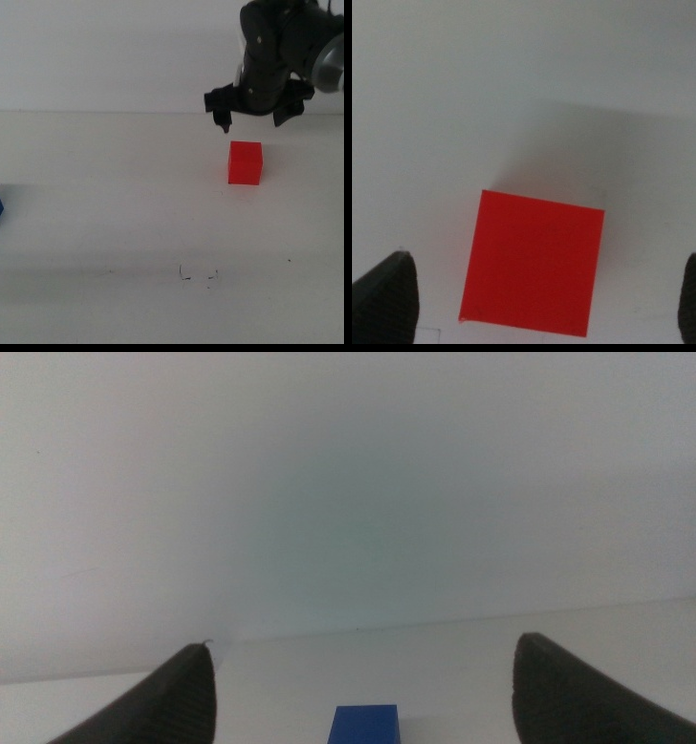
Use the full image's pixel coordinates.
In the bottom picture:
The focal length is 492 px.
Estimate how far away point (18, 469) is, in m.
0.601
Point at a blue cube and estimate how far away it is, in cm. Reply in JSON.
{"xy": [367, 724], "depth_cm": 38.3}
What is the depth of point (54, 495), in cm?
61.1
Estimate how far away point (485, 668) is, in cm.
53.6
